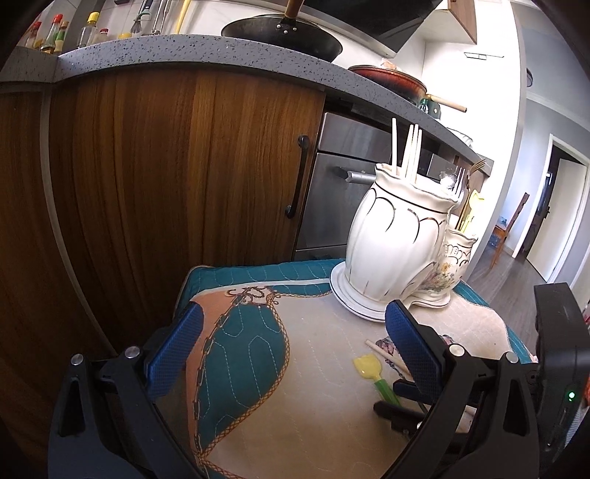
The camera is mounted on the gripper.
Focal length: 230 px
> Between the spot at pixel column 145, row 232 and the spot at pixel column 102, row 225, what's the distance (centimetres)? A rough figure will do. Format: JSON
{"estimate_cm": 8}
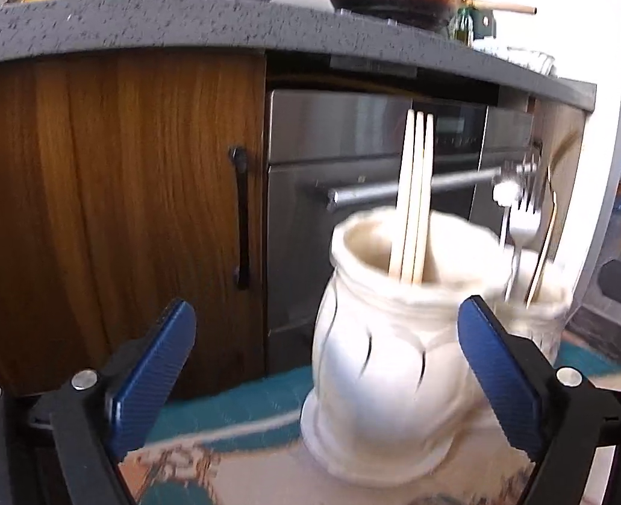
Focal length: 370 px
> Between the spot at pixel column 546, row 408 and the spot at pixel column 124, row 56, what's the distance (centimetres)? A rough figure will do. Format: JSON
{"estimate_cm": 33}
